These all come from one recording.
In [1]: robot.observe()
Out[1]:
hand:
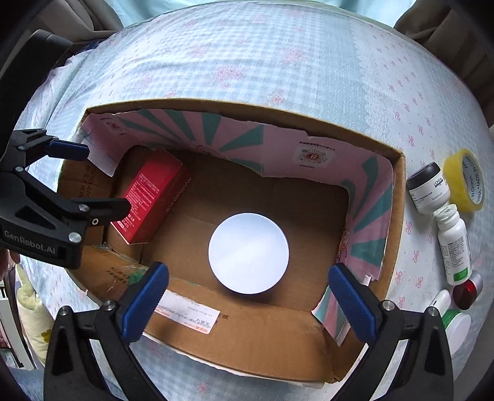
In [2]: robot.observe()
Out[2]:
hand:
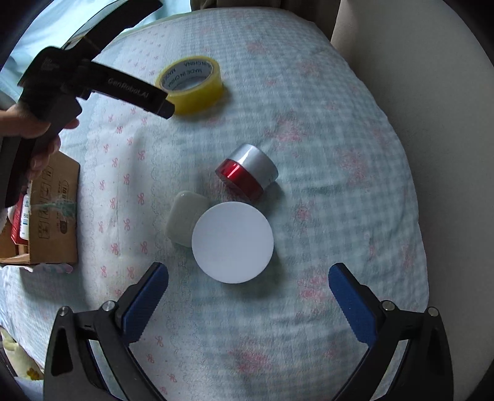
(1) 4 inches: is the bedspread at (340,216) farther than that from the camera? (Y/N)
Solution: Y
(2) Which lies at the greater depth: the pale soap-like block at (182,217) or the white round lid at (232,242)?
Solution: The pale soap-like block is farther.
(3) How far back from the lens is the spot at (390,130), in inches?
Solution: Somewhere near 9.2 inches.
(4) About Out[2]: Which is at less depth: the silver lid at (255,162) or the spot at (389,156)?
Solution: The silver lid at (255,162) is nearer.
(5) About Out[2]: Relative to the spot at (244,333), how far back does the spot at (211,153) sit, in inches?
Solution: About 1.7 inches.
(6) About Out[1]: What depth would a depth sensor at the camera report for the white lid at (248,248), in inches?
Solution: That's 6.0 inches.
